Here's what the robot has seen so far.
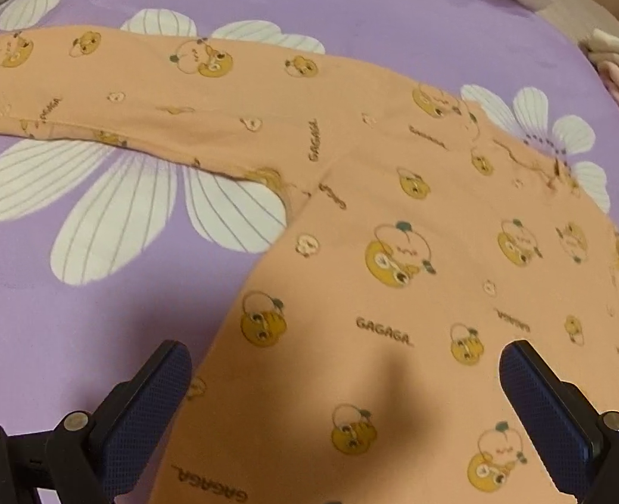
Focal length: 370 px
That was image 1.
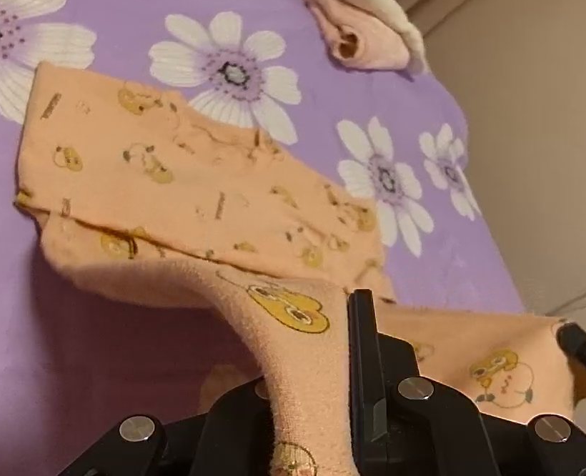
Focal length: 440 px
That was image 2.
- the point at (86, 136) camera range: 12.5 inches
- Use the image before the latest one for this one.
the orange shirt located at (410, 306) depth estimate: 7.7 inches
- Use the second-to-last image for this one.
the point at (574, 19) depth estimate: 19.7 inches
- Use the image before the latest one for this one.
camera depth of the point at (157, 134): 7.6 inches
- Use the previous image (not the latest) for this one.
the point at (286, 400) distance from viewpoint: 6.2 inches
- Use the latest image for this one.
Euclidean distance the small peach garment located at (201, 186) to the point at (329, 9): 18.7 inches
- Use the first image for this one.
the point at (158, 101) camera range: 8.1 inches
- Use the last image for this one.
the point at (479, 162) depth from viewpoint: 53.6 inches
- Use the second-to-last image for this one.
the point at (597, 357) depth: 8.7 inches
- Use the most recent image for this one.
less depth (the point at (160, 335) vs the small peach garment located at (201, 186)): the point at (160, 335)
